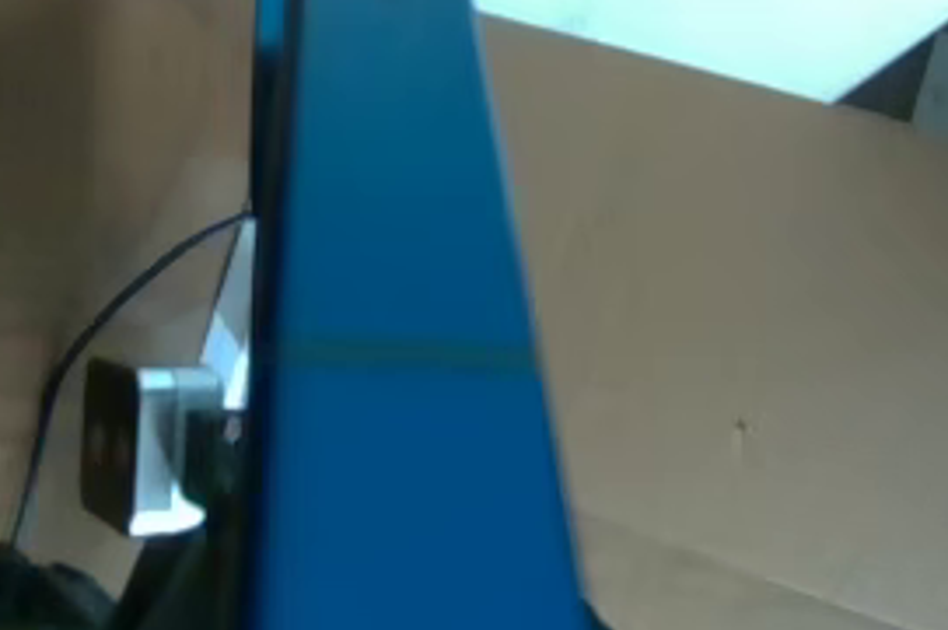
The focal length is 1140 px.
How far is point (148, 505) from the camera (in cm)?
27.6
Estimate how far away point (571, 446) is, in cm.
101.5
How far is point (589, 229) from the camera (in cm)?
103.3
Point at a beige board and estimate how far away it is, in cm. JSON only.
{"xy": [942, 369], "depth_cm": 94.5}
